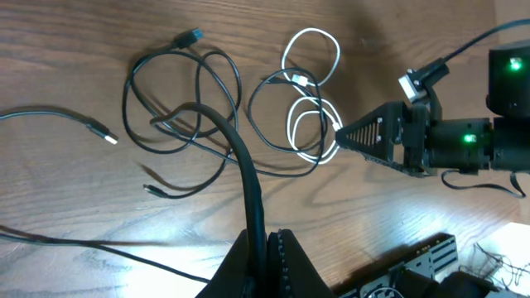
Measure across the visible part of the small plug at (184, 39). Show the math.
True span ≈ 4.5 cm
Edge pixels: (171, 46), (201, 31)
Span in pixels = √((201 − 171)² + (46 − 31)²) = 34 px
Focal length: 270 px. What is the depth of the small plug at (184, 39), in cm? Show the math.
Depth = focal length × true span / span in pixels = 270 × 4.5 / 34 = 35.7 cm
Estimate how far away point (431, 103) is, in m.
0.33
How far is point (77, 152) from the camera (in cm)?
30.1
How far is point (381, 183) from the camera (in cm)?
51.9
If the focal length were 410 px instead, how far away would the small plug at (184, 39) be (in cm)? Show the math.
Depth = focal length × true span / span in pixels = 410 × 4.5 / 34 = 54.3 cm
